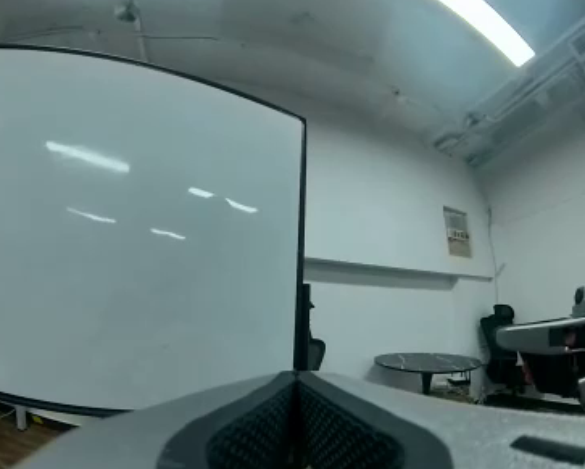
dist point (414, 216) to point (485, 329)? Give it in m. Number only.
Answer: 1.51
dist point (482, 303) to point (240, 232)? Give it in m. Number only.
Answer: 3.10
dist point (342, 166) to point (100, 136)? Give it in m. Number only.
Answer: 2.03
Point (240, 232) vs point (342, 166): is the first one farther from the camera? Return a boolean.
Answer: false
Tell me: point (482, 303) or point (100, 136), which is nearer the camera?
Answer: point (100, 136)
